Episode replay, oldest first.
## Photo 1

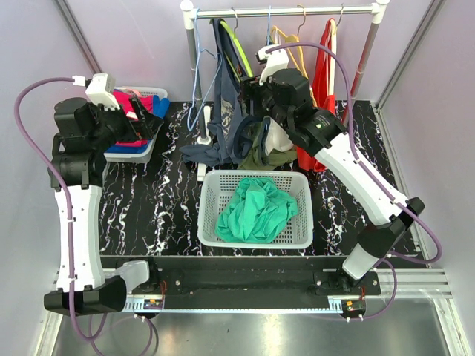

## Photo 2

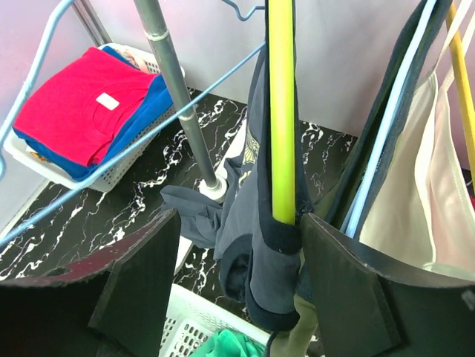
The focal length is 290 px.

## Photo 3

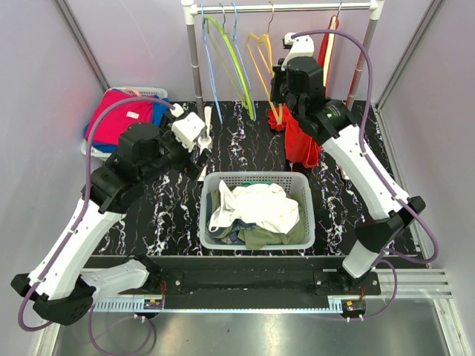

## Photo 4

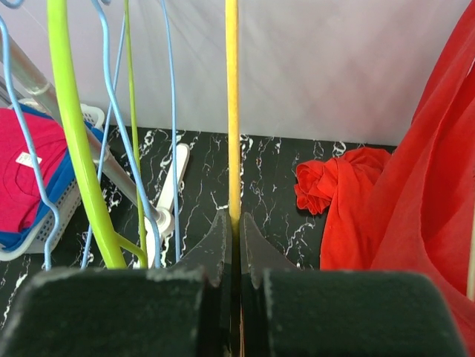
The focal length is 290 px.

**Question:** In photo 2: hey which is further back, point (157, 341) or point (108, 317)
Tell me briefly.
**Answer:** Point (157, 341), I'd say.

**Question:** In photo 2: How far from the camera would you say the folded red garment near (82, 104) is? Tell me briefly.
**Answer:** Estimated at 601mm.

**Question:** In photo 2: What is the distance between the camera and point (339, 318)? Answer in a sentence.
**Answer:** Its depth is about 92mm.

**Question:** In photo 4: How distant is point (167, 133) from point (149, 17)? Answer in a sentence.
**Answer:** They're about 303mm apart.

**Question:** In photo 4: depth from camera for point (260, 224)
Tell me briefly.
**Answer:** Roughly 580mm from the viewpoint.

